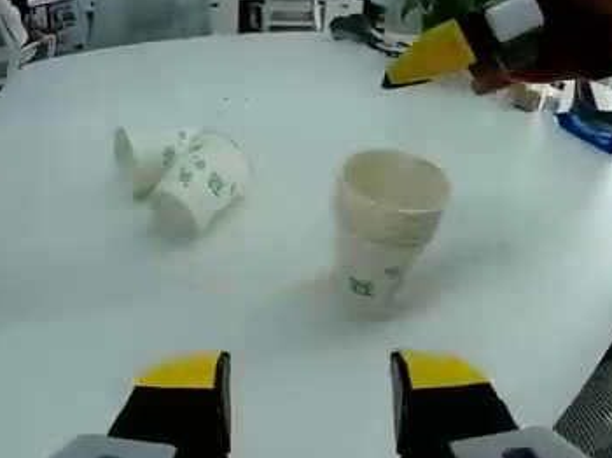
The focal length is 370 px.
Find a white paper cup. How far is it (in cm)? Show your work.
Location: (208, 177)
Edges: (172, 166), (222, 207)
Span in the image = √((222 - 172)² + (207 - 166)²) = 65 px
True span ≈ 5.6 cm
Distance = focal length × true span / span in the image = 370 × 5.6 / 65 = 31.9 cm
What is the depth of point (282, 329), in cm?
24.8
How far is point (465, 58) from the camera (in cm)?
18.3
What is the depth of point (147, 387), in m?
0.080
